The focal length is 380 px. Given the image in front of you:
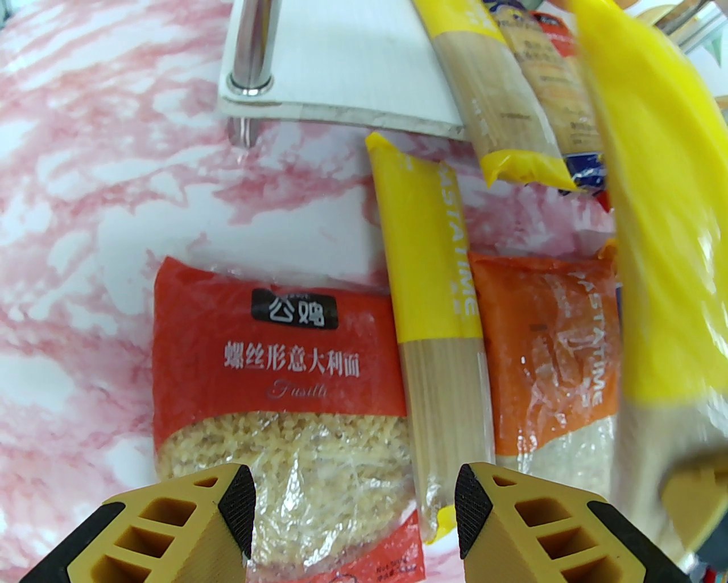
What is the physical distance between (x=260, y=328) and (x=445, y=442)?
0.13 meters

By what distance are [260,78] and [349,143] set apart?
0.359 ft

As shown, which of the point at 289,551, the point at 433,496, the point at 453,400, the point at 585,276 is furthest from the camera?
the point at 585,276

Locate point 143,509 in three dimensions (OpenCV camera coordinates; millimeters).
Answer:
(-44, 45, 61)

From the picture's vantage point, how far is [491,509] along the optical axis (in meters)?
0.07

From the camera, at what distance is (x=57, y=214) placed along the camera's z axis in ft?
0.68

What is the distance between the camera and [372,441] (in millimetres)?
207

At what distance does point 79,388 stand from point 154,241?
0.11m

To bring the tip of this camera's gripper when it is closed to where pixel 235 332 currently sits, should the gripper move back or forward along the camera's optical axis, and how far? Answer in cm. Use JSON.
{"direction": "forward", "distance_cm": 9.8}

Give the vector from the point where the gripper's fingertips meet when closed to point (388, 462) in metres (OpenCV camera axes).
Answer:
(0.025, 0.053, 0.118)

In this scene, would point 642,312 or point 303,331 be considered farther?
point 303,331

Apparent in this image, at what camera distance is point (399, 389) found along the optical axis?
222 mm

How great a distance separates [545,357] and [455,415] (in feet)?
0.28

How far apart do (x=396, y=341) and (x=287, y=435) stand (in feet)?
0.29

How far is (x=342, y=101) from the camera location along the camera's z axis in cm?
22.5

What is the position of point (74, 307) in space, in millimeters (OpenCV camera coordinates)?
(-185, 9, 202)

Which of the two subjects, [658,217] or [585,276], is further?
[585,276]

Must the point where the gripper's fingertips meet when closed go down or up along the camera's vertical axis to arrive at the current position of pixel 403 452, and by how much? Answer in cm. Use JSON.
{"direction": "down", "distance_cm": 4.9}

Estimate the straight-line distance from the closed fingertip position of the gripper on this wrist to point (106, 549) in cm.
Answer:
6.2

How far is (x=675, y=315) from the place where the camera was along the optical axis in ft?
0.31

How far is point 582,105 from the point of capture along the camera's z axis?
0.26m

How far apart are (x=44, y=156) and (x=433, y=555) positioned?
1.439 feet

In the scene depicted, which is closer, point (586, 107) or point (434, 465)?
point (434, 465)

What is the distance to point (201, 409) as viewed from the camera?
0.17 metres

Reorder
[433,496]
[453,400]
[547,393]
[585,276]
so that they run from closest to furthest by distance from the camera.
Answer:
[433,496] < [453,400] < [547,393] < [585,276]

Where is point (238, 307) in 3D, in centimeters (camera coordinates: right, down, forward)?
(-6.1, 0.7, 19.7)

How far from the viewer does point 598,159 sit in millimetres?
248
